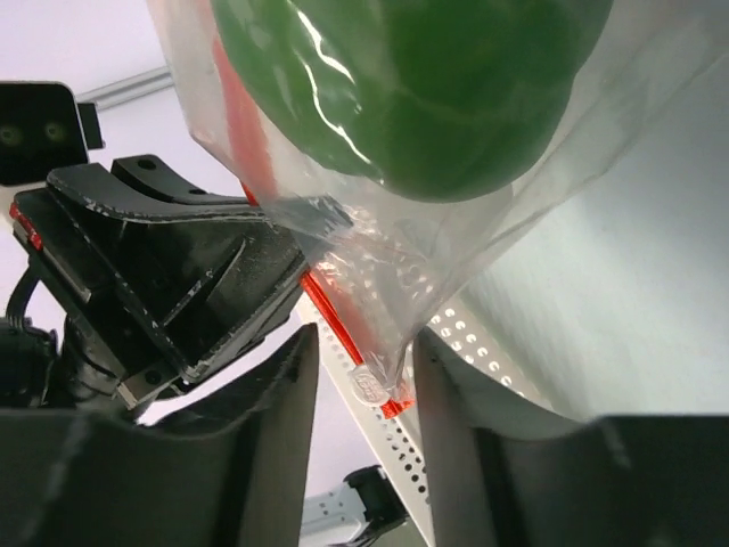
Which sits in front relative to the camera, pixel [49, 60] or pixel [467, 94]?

Pixel [467, 94]

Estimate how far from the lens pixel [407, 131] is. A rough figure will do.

84 mm

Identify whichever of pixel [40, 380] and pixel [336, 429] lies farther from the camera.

Pixel [336, 429]

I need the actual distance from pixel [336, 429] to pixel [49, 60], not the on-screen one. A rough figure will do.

820 mm

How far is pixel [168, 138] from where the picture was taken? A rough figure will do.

852 mm

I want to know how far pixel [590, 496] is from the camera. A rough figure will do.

37 mm

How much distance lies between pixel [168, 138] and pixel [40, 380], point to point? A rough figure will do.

761 mm

